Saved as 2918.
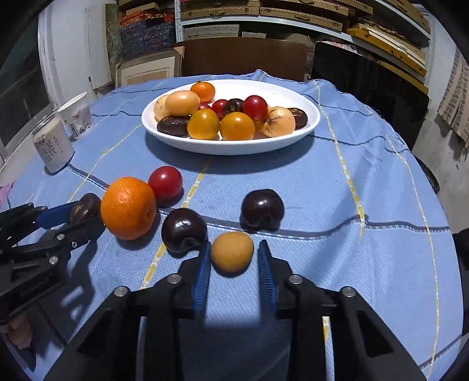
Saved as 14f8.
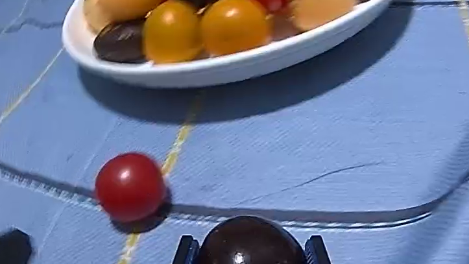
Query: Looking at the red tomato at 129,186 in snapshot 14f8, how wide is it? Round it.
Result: 3 cm
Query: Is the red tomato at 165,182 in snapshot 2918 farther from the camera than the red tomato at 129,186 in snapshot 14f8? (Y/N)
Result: N
